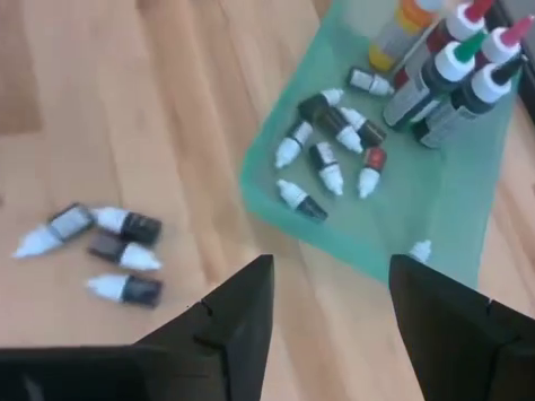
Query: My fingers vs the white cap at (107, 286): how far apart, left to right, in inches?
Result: left by 5.4 inches
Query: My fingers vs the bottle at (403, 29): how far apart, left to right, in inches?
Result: right by 3.3 inches
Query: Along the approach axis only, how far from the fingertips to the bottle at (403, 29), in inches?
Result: 10.5 inches
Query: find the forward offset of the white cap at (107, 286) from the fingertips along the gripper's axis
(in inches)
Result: 4.4 inches
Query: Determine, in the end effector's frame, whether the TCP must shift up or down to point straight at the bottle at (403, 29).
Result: up
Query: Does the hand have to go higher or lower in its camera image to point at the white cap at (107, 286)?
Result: down
